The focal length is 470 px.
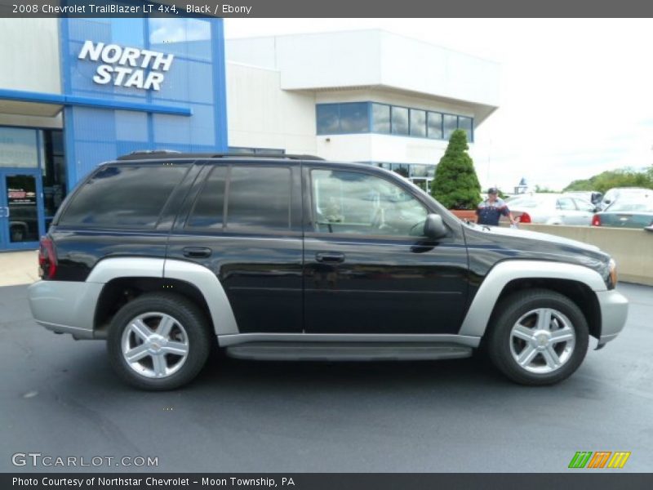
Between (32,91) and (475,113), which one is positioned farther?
(475,113)

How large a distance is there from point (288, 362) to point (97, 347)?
7.02ft

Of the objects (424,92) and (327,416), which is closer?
(327,416)

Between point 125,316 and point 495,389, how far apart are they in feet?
10.2

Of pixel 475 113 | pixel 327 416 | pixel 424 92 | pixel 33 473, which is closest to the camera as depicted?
pixel 33 473

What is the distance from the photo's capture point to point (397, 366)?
4.49m

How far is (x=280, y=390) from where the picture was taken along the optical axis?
394 cm

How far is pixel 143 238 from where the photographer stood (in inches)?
150

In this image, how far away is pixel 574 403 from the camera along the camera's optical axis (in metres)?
3.68

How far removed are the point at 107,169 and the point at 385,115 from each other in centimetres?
2078

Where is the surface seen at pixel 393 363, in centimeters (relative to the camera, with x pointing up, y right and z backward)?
(-116, 65, -457)

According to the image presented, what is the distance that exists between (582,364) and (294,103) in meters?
20.3

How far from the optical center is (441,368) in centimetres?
443

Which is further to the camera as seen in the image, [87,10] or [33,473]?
[87,10]

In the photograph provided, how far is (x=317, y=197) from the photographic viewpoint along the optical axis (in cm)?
399

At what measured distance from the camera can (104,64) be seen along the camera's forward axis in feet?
41.9

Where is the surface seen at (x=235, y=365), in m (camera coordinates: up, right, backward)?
(-1.16, -0.87, -4.51)

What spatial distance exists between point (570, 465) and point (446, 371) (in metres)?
1.52

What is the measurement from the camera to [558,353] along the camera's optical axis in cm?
398

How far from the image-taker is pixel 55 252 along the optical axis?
3807 millimetres

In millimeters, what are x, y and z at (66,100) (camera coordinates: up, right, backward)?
(3669, -6621, -11969)

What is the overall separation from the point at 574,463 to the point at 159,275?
3180 millimetres

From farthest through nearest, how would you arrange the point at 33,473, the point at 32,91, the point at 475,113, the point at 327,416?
the point at 475,113, the point at 32,91, the point at 327,416, the point at 33,473
